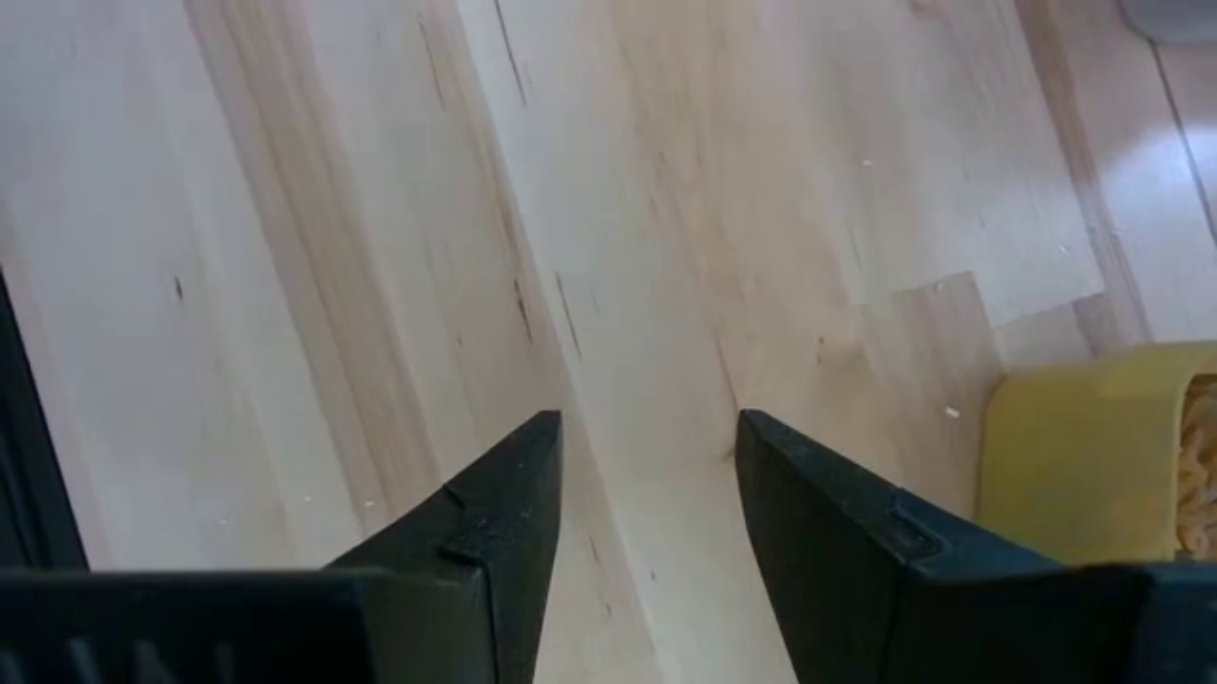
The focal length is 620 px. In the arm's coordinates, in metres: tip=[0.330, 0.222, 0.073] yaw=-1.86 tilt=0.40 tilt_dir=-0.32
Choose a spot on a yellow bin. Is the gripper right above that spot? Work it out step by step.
Yellow bin: pixel (1092, 447)
Going straight down, the gripper lands at: (639, 414)
Gap right in the image ≈ 0.102 m
Gap up in the image ≈ -0.004 m
Image right, in the arm's axes = (cos(yaw), sin(yaw)) = (cos(-1.86), sin(-1.86)) = (-0.285, -0.958)
Image up, in the arm's axes = (-sin(yaw), cos(yaw)) = (0.958, -0.285)
Move = gap right · image right + gap up · image up = 0.102 · (-0.285, -0.958) + (-0.004) · (0.958, -0.285) = (-0.033, -0.097) m
Goal = tip + move = (0.330, 0.222) + (-0.033, -0.097) = (0.297, 0.125) m
Length of the move = √((-0.033)² + (-0.097)²) = 0.102 m
Lined up (within 0.02 m)? 0.102 ≥ 0.02, so no
